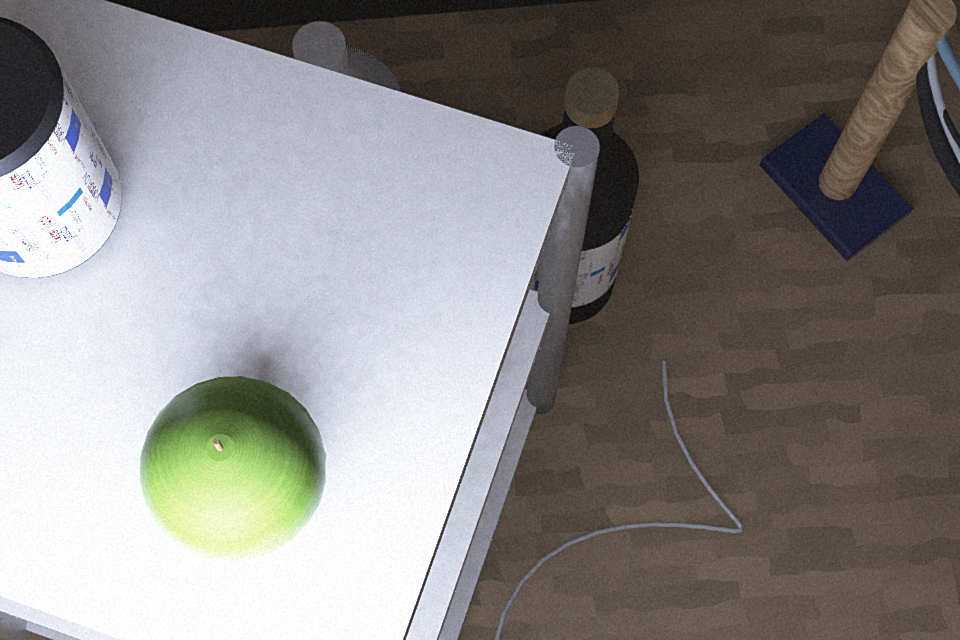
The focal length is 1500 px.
Comparing pixel x=51, y=309 and pixel x=555, y=57, the more distant object is pixel x=555, y=57.
Of pixel x=796, y=421 and pixel x=366, y=631, the one nearer the lens is pixel x=366, y=631.
Comparing pixel x=858, y=117 with pixel x=403, y=556, the nearer to the camera is pixel x=403, y=556.
